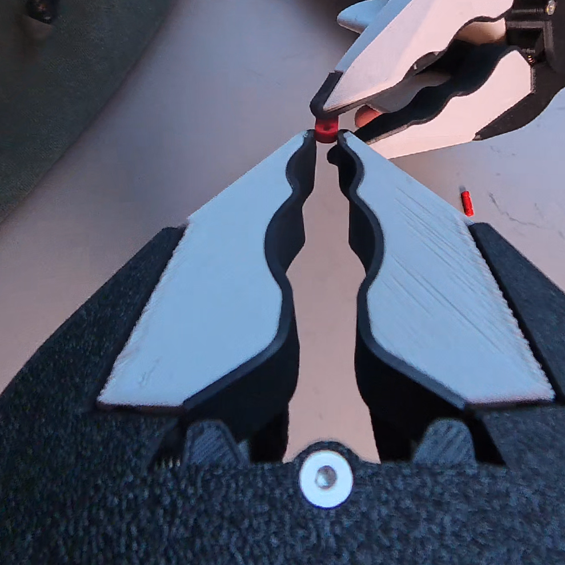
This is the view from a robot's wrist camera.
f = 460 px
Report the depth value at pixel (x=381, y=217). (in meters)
0.096 meters
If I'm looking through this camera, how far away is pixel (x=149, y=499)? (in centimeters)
5.8 centimeters
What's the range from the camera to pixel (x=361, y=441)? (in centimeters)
25.0 centimeters
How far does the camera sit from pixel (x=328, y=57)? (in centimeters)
27.3 centimeters
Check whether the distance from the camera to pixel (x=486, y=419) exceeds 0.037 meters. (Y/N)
Y
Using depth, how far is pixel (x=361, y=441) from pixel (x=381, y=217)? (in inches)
7.1 inches
